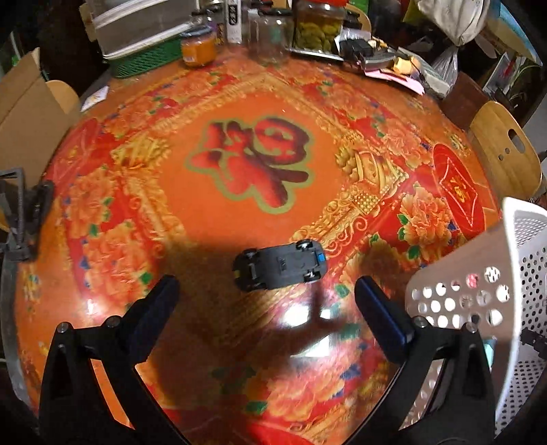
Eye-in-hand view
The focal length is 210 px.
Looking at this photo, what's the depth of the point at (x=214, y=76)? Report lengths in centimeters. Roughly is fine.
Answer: Its depth is about 29 cm.
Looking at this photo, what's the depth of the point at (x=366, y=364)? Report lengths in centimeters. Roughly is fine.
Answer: Its depth is about 13 cm.
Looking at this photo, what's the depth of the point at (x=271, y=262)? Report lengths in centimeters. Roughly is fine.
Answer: Its depth is about 15 cm.
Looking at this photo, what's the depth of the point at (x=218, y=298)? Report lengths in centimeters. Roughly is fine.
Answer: Its depth is about 16 cm.
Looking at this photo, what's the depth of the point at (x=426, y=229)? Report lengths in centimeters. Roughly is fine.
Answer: Its depth is about 19 cm.
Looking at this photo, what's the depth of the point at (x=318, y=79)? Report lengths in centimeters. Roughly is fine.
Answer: Its depth is about 29 cm.
